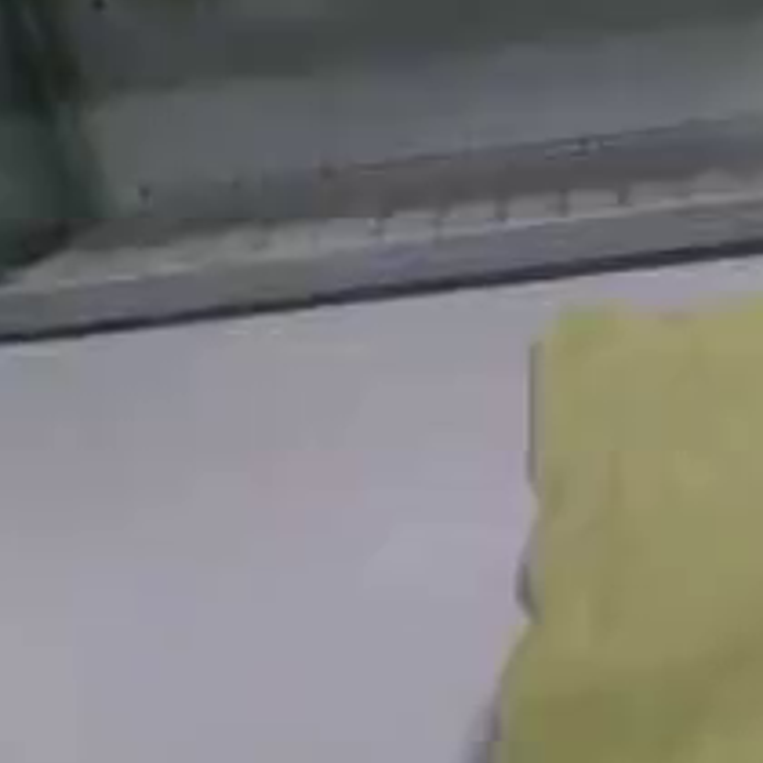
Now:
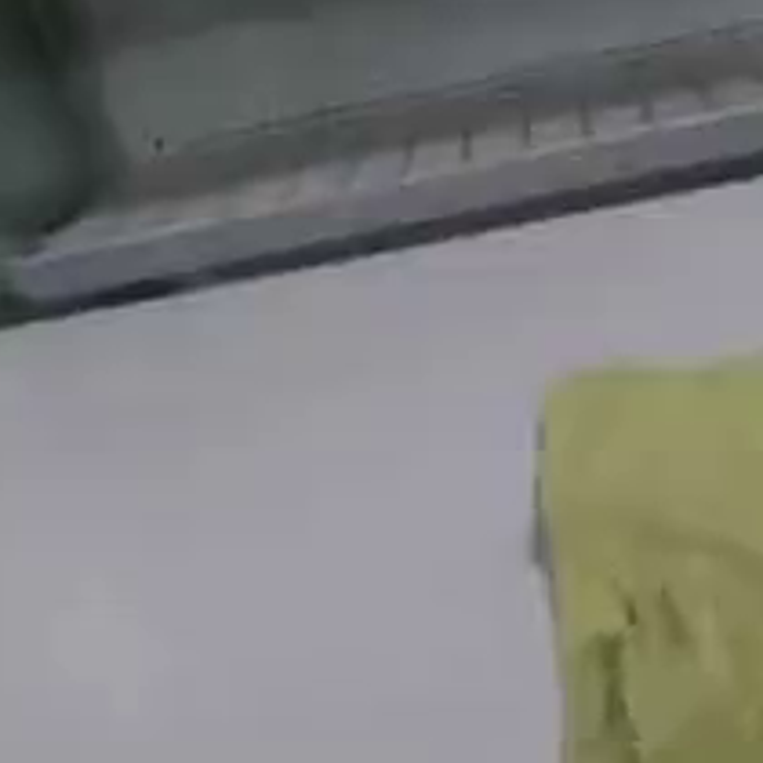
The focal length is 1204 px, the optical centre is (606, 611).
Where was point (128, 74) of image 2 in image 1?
[119, 123]
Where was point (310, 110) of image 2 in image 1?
[297, 171]
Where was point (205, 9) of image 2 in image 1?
[199, 65]
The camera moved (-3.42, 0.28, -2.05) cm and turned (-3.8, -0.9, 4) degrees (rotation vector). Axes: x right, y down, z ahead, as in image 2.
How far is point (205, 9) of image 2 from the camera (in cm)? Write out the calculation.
Match in image 1: (199, 65)
Lens distortion: small
Without the rotation = (199, 65) rotated by (3.8, 0.9, -4) degrees = (166, -1)
Shift in x = 166 - 205 = -39 px
Pixels from centre = 166 - 606 = -440 px
Depth = (focal length * move right - pixels from centre * move ahead) / shift = (1204 * (-3.42) - (-440) * (-2.05)) / (-39) = (-4117.68 - 902) / (-39) = -5019.68 / (-39) = 128.7 cm
